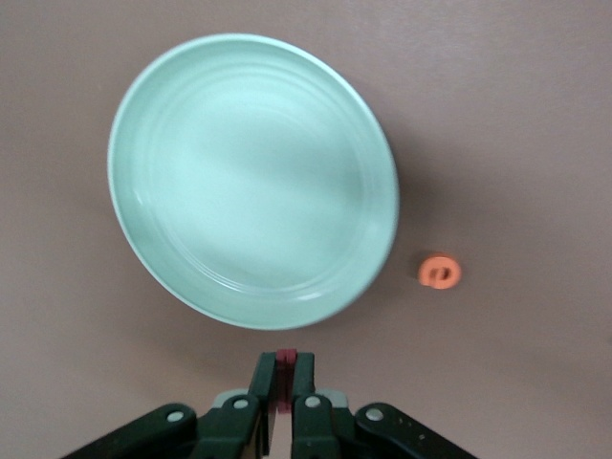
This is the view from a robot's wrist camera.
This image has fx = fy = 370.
(1) How wide does the green plate measure? No need to be exact.
Solution: About 195 millimetres, judging by the image.
(2) How far is the green plate from where the picture was taken? No need to be exact.
Solution: Close to 260 millimetres.
